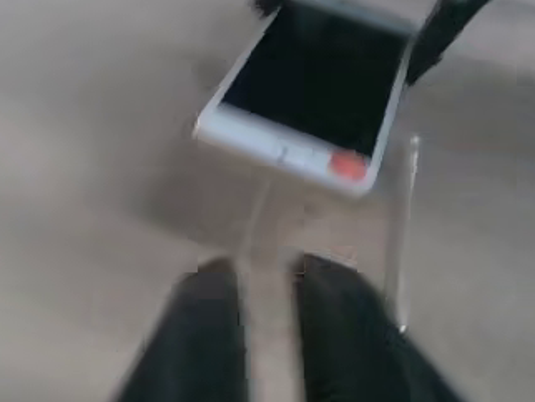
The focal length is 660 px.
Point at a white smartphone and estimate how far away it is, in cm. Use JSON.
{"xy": [306, 103], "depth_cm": 22.3}
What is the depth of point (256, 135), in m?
0.21
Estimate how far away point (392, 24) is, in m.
0.27
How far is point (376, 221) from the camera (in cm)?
23.5
